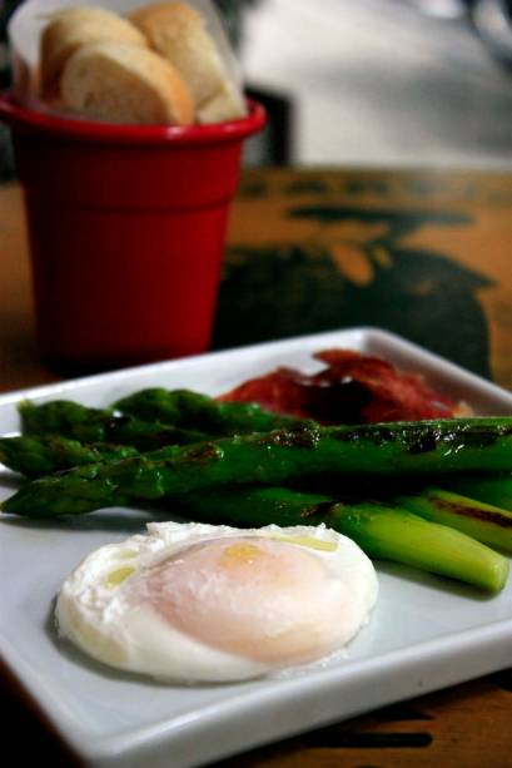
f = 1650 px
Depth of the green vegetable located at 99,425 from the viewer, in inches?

22.1 inches

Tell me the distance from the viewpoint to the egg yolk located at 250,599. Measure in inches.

17.0 inches

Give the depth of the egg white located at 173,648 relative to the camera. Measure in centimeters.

42.0 centimeters

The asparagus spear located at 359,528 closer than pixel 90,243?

Yes

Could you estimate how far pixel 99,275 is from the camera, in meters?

0.648 meters

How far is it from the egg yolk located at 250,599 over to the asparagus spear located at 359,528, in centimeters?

6.1 centimeters

